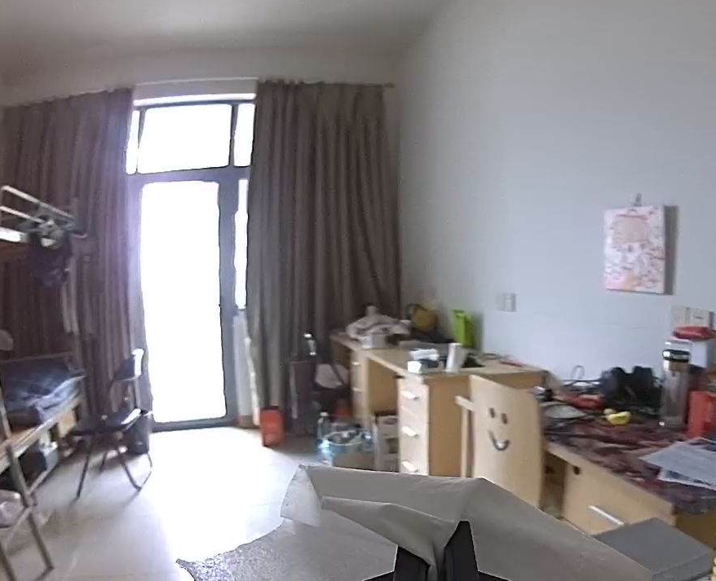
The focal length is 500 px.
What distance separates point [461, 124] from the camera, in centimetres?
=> 286.4 cm
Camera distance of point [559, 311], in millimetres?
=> 1937 mm
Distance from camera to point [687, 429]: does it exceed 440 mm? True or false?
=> True
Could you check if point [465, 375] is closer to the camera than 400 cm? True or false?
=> True
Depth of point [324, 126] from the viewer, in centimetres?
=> 383.1 cm
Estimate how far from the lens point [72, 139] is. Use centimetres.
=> 333.4 cm
